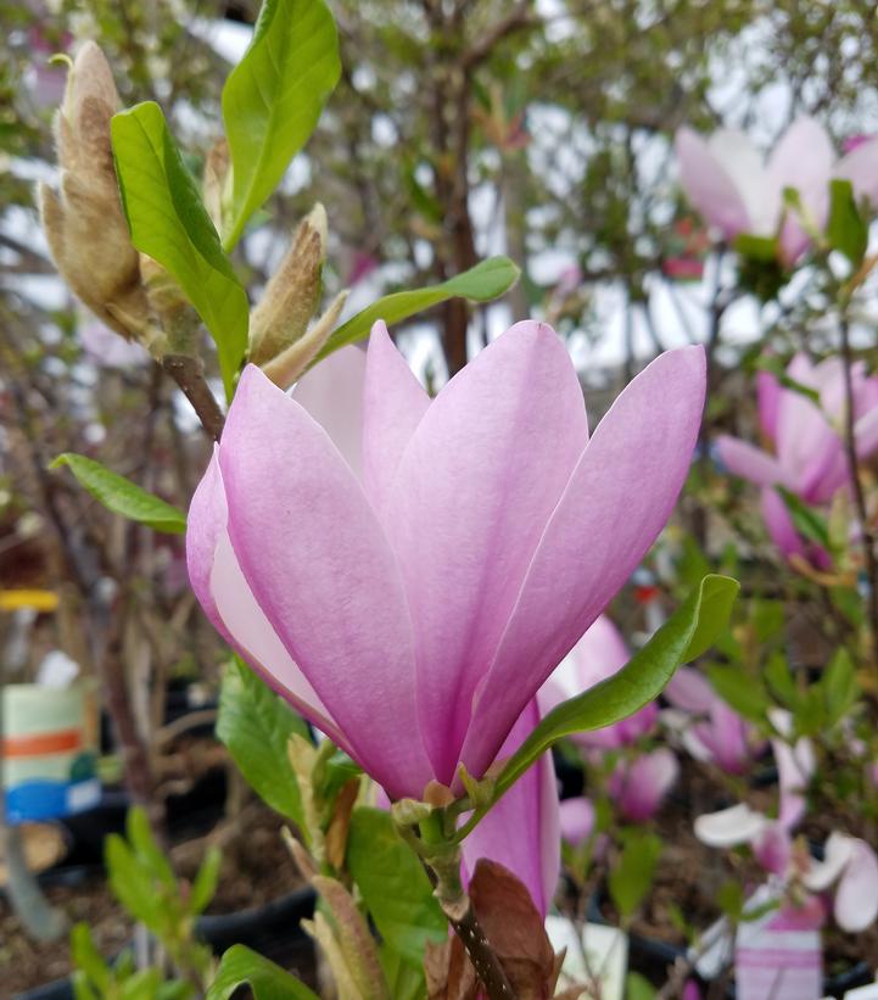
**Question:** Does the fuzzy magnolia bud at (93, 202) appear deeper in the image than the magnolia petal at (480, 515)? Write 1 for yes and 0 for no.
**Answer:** 1

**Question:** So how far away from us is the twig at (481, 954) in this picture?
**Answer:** Approximately 0.249 m.

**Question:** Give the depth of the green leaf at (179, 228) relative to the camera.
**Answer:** Approximately 0.258 m.

